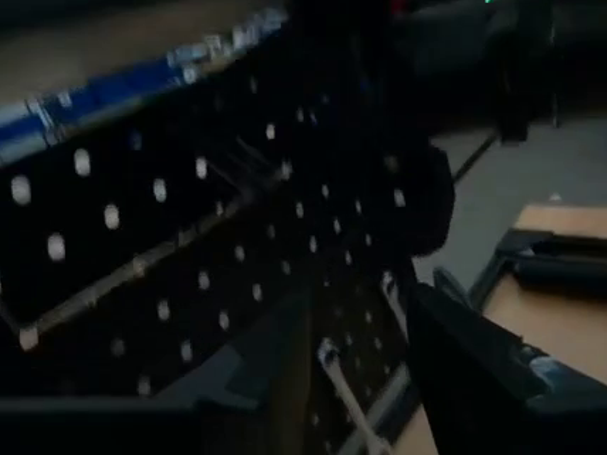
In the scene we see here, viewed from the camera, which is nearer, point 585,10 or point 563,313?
point 585,10

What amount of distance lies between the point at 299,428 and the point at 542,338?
1.584 feet

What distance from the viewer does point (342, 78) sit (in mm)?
380

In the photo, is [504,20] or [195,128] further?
[195,128]

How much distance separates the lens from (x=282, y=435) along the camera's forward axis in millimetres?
69

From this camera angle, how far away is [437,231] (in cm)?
24.4

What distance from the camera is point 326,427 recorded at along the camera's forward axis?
0.385 m

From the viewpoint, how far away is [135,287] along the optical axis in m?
0.264

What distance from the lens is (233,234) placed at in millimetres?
311

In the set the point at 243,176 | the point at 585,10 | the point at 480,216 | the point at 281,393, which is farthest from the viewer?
the point at 480,216

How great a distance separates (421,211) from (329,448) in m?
0.251

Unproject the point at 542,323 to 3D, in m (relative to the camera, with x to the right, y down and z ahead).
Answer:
(0.269, 0.108, 0.504)

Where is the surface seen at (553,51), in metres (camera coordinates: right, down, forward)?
(0.093, -0.065, 0.166)

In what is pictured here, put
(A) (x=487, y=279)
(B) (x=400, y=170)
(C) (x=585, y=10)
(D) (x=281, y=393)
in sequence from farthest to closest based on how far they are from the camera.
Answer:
(A) (x=487, y=279), (B) (x=400, y=170), (C) (x=585, y=10), (D) (x=281, y=393)

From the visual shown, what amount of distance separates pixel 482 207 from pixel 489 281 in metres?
1.939

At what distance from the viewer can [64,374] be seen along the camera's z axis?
240 mm

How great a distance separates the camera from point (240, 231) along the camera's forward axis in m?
0.315

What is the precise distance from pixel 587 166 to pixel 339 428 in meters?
2.536

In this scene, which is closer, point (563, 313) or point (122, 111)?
point (122, 111)

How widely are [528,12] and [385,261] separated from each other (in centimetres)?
28.6

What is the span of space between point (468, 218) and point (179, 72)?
2.244m

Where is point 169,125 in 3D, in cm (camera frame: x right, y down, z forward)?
(-8.0, -6.1, 27.7)

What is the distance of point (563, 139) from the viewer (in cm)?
279.3
